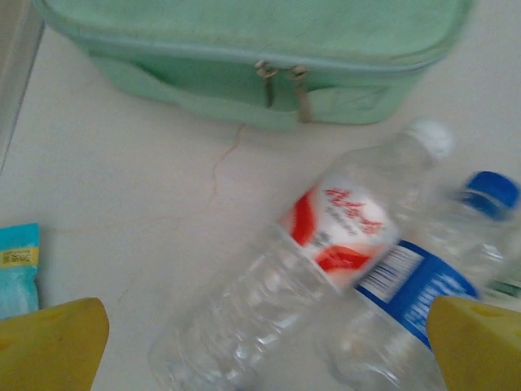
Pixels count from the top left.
Which side of the light-blue packet at column 20, row 239 is the midpoint between the mint-green zip pouch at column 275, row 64 and the light-blue packet at column 20, row 239, right or left?

right

If pixels are streamed from the bottom row upward, does the light-blue packet at column 20, row 239 arrive before the mint-green zip pouch?

yes

Which thirds line would the light-blue packet at column 20, row 239 have to cross the centre of the frame to reach: left or right?

right

